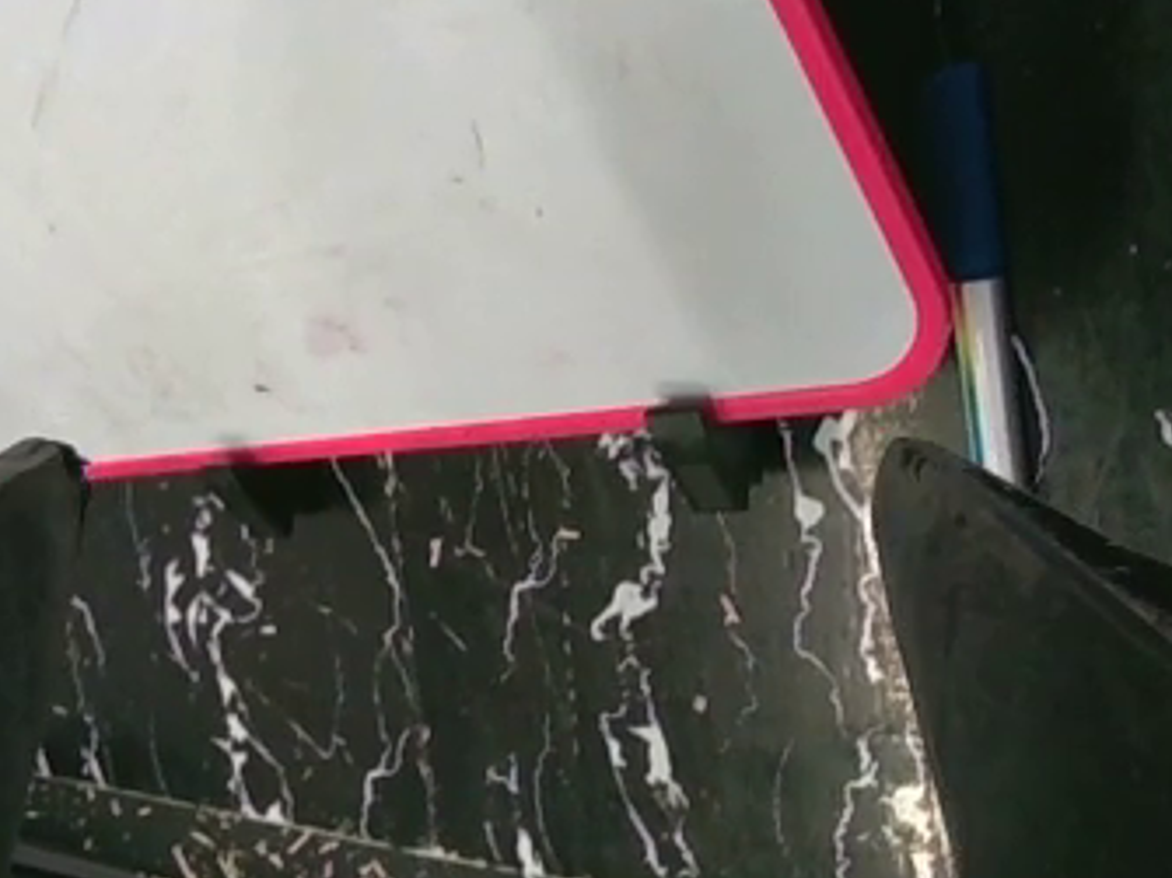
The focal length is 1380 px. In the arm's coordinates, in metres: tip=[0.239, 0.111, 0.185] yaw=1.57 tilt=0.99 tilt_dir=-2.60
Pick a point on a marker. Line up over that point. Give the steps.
Marker: pixel (970, 243)
Going straight down, the gripper lands at: (938, 364)
Offset right in the picture ~ -0.005 m, after correcting for the viewing angle (in raw pixels, the point is right of the landing spot)
Offset up in the picture ~ 0.022 m
Picture right, in the arm's axes = (cos(yaw), sin(yaw)) = (cos(1.57), sin(1.57)) = (0.001, 1.000)
Picture up, in the arm's axes = (-sin(yaw), cos(yaw)) = (-1.000, 0.001)
Move = offset right * picture right + offset up * picture up = -0.005 * (0.001, 1.000) + 0.022 * (-1.000, 0.001) = (-0.022, -0.005) m
New position = tip + move = (0.239, 0.111) + (-0.022, -0.005) = (0.217, 0.106) m
Distance to move = sqrt((-0.022)**2 + (-0.005)**2) = 0.023 m
Already lined up (within 0.02 m)? 0.023 >= 0.02, so no
